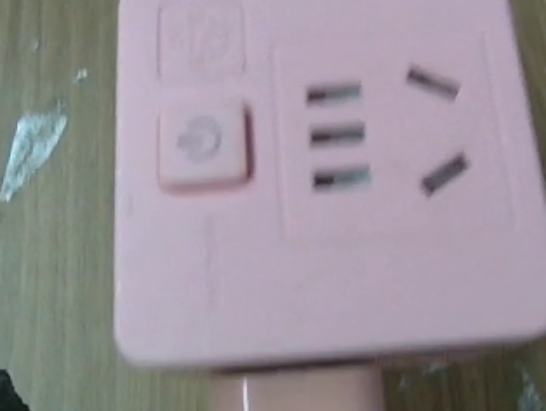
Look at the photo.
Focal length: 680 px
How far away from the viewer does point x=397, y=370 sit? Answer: Around 0.168 m
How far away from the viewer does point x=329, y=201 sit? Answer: Around 0.091 m
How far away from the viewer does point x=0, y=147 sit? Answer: Around 0.193 m
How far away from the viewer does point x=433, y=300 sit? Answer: Around 0.087 m
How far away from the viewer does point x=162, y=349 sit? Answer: Around 0.088 m
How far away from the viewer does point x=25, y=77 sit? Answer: Around 0.198 m
